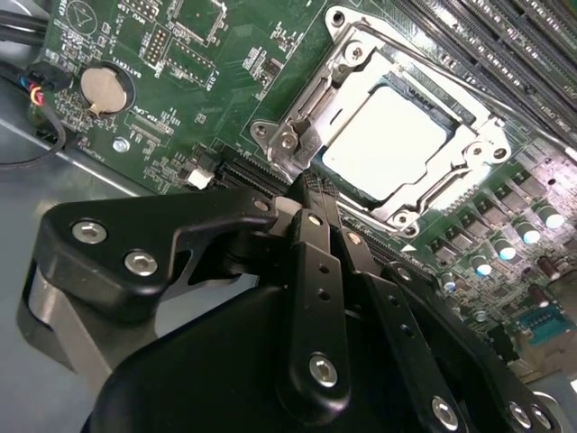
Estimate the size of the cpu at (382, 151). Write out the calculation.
Physical size ≈ 4.3 cm
Edge pixels: (357, 186), (416, 106)
Size in the image = √((416 - 357)² + (186 - 106)²) = 99 px
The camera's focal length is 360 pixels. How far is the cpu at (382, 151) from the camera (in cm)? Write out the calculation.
Distance = focal length · physical size / size in the image = 360 · 4.3 / 99 = 15.6 cm
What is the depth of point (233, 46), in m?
0.145
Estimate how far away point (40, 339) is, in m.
0.077
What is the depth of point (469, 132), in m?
0.151
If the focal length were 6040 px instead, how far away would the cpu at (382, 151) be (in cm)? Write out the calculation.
Distance = focal length · physical size / size in the image = 6040 · 4.3 / 99 = 262.3 cm
